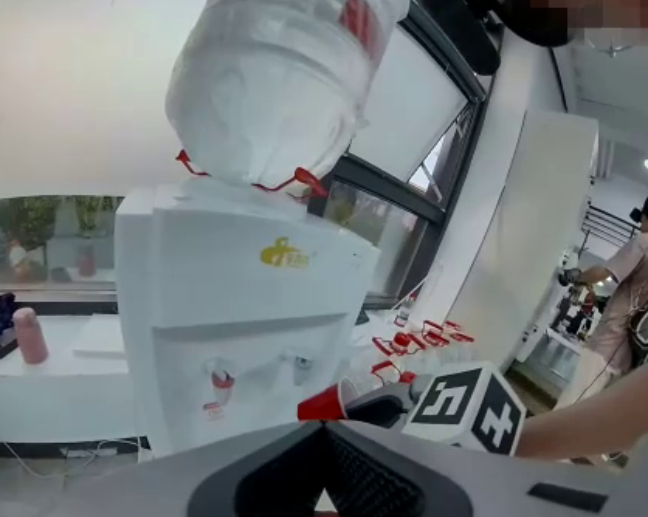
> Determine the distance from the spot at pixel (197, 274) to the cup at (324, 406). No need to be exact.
214 mm
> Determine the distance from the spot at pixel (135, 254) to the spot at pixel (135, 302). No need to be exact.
41 mm
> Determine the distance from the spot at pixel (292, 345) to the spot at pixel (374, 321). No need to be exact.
943 mm
